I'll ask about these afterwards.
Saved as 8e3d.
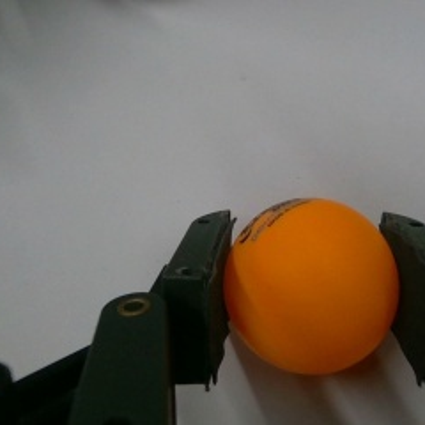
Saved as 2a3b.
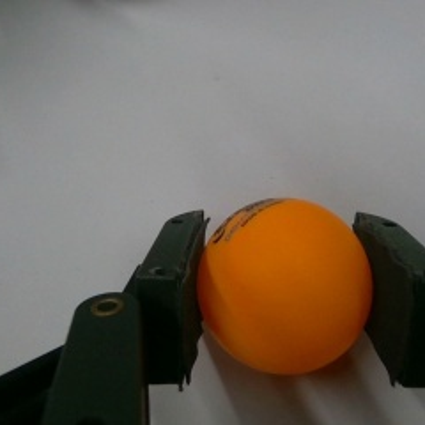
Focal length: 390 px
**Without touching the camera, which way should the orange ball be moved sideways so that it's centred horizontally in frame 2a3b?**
left

